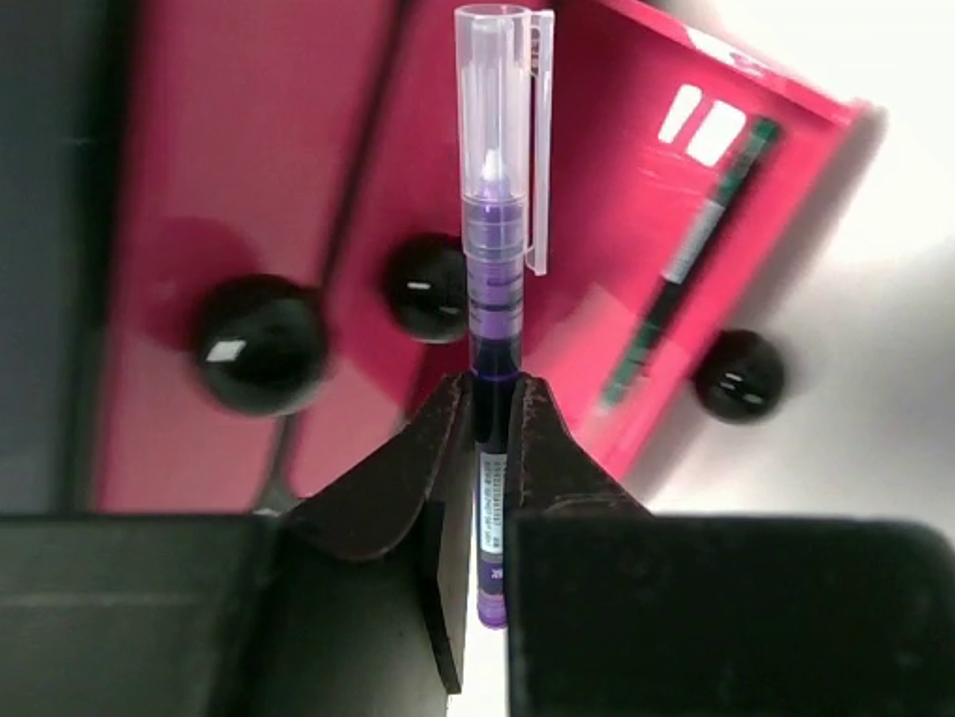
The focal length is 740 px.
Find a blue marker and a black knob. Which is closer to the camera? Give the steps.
Blue marker: pixel (498, 64), depth ≈ 11.2 cm
Black knob: pixel (261, 340), depth ≈ 15.1 cm
Comparison: 11.2 < 15.1
Answer: blue marker
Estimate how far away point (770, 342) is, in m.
0.230
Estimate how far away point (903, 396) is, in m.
0.234
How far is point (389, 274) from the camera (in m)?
0.199
